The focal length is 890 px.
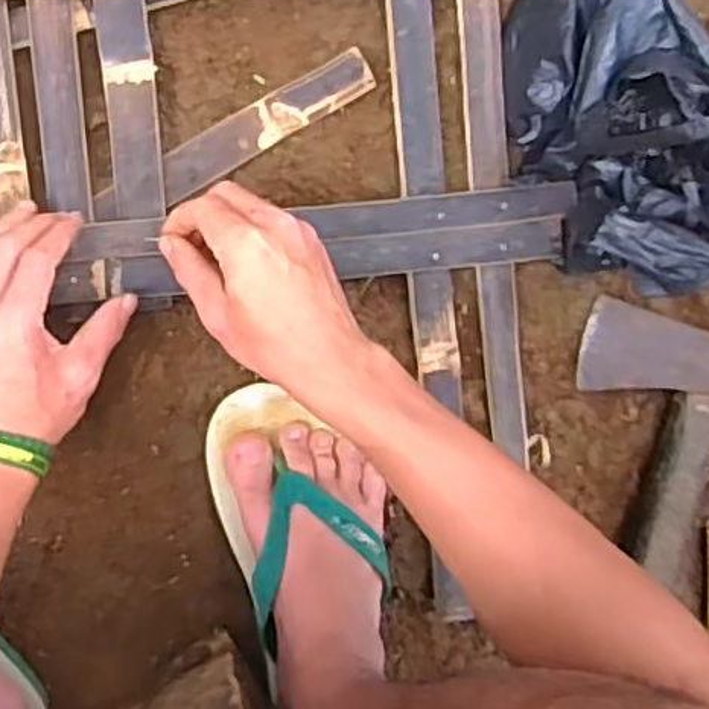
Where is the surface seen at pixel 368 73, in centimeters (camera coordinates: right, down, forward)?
(0.8, -18.2, 57.6)

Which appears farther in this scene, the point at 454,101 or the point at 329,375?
the point at 454,101

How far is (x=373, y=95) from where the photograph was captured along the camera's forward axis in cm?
59.0

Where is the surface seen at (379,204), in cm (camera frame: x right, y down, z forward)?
(1.5, -9.6, 57.4)

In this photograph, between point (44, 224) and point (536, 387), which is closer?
point (44, 224)

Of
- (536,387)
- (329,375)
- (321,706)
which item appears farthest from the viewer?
(536,387)

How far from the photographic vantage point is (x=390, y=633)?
0.66 meters

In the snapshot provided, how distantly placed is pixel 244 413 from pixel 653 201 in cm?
29.7

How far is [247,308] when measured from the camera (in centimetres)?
47.9

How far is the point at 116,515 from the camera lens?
59.6 centimetres

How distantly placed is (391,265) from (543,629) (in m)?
0.24

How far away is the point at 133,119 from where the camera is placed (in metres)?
0.54

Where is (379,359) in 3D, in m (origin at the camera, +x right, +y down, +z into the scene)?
(0.012, 0.003, 0.492)

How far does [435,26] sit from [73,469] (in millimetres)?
379

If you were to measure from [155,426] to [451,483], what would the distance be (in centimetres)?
22.1

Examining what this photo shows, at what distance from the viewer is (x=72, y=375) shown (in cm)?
48.8

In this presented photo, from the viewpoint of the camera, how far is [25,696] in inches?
22.49

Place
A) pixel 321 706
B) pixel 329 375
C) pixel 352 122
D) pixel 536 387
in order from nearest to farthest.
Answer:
pixel 329 375 → pixel 321 706 → pixel 352 122 → pixel 536 387

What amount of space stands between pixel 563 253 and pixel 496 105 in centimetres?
10.8

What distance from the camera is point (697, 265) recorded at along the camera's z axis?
1.838 feet

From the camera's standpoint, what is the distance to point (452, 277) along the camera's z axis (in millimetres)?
623

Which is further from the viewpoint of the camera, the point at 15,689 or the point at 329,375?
the point at 15,689
